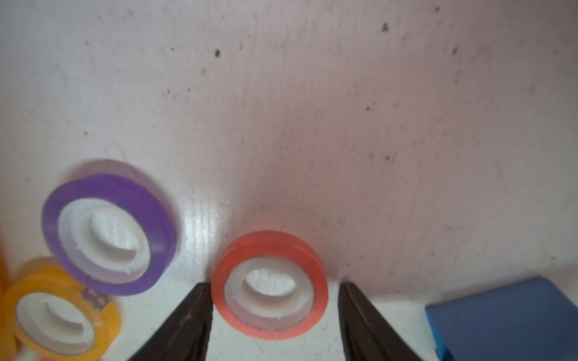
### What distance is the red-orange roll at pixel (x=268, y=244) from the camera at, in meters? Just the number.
0.084

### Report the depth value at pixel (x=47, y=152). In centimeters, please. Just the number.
8.3

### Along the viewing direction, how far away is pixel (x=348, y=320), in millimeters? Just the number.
85

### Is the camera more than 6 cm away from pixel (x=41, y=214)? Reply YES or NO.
YES

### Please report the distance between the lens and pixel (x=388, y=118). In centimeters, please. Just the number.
7.3

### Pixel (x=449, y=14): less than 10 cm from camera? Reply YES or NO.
YES

